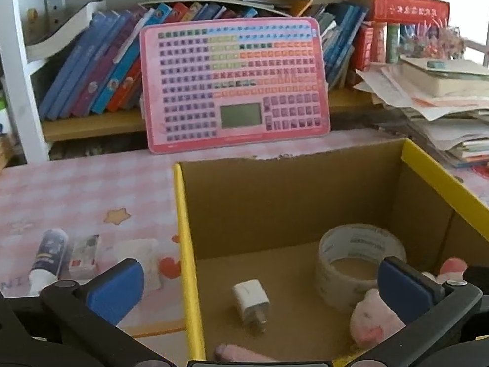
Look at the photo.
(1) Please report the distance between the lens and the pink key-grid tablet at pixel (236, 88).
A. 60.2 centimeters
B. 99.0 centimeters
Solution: A. 60.2 centimeters
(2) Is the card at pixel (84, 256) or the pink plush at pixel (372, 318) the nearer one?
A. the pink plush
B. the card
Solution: A. the pink plush
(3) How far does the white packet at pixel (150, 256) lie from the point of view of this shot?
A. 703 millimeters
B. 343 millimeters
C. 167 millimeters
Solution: B. 343 millimeters
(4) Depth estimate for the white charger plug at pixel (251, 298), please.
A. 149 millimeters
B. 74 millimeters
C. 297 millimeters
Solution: C. 297 millimeters
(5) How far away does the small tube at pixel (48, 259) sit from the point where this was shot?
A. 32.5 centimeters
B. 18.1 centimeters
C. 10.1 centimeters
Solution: A. 32.5 centimeters
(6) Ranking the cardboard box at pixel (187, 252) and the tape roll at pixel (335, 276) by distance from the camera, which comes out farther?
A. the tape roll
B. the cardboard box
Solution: A. the tape roll
